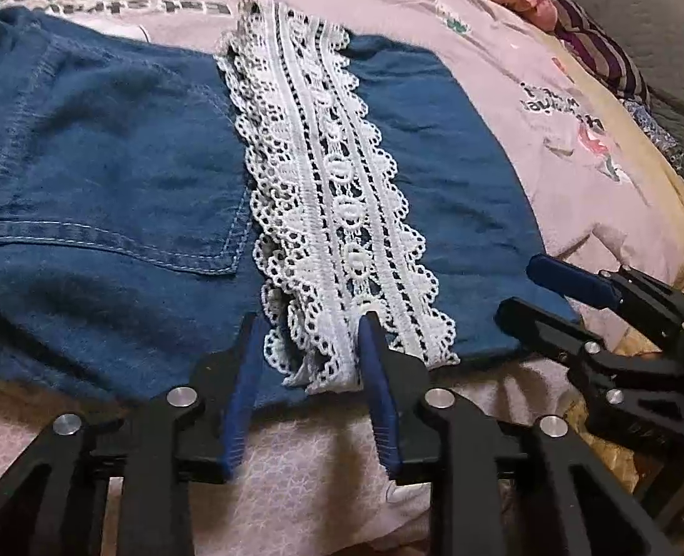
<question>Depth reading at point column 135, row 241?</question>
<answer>Approximately 10.6 centimetres.</answer>
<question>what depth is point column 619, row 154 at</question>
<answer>I'd estimate 46.8 centimetres.</answer>
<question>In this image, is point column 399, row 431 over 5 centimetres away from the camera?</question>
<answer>Yep</answer>
